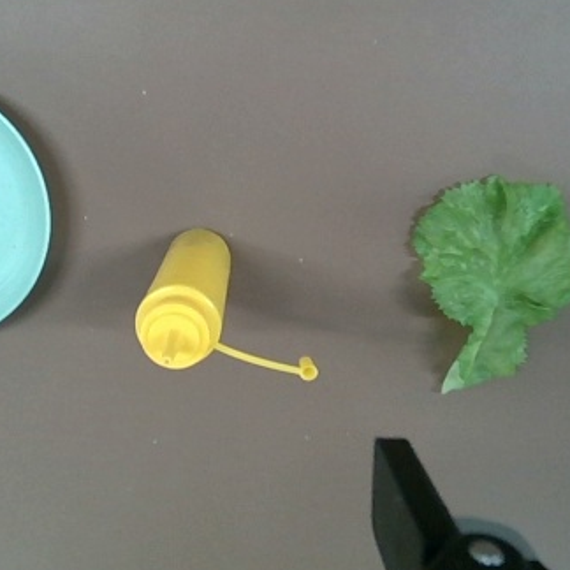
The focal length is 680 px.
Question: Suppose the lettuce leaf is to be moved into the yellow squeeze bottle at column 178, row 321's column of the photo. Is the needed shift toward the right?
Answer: No.

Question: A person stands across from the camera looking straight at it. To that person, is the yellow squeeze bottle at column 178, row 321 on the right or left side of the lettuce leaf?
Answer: Right.

